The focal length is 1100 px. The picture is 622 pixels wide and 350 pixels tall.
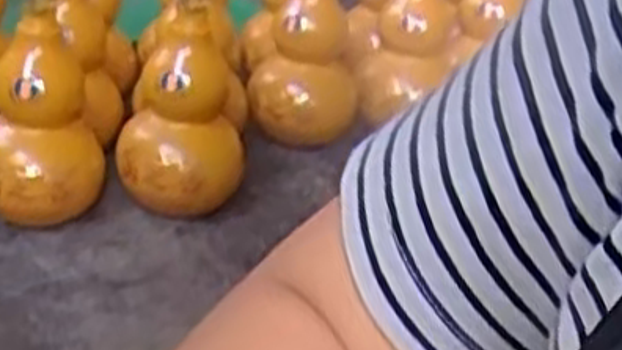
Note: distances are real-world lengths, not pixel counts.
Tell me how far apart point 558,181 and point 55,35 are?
55.1cm

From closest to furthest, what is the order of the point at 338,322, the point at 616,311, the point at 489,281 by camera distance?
the point at 616,311
the point at 489,281
the point at 338,322

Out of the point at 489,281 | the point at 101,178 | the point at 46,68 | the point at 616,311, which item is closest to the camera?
the point at 616,311

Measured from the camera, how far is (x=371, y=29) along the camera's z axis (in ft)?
3.666

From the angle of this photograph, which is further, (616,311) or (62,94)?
(62,94)

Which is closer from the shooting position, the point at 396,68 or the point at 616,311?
the point at 616,311

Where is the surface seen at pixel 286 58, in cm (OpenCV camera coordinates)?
(-2.2, -10.1, 96.9)

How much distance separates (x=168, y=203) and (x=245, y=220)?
0.069 metres

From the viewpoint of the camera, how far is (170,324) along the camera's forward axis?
74.4 cm

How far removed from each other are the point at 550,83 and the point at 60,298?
0.524 m

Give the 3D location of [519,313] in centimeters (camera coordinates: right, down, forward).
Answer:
(5.4, 3.6, 28.9)

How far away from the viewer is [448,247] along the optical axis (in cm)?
29.8

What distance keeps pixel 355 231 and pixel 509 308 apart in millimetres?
50

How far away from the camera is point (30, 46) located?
0.770 meters

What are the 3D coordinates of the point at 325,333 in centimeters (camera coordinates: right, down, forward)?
(0.4, 4.6, 31.7)

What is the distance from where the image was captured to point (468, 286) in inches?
11.60

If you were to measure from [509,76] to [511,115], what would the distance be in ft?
0.034

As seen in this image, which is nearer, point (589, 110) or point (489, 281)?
point (589, 110)

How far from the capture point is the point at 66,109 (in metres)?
0.788

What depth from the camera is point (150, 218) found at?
85.7 centimetres

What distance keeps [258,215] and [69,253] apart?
0.171 m

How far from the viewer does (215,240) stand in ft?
2.775

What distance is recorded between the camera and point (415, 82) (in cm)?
107.8
